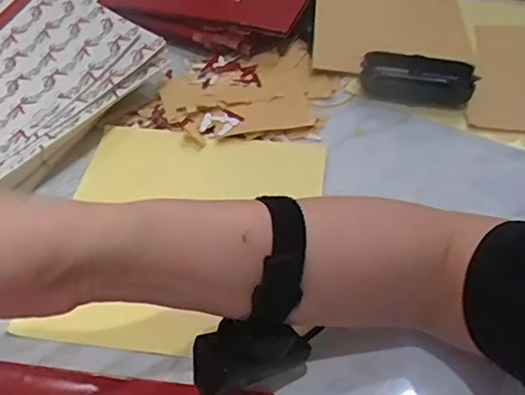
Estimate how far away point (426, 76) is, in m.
0.552
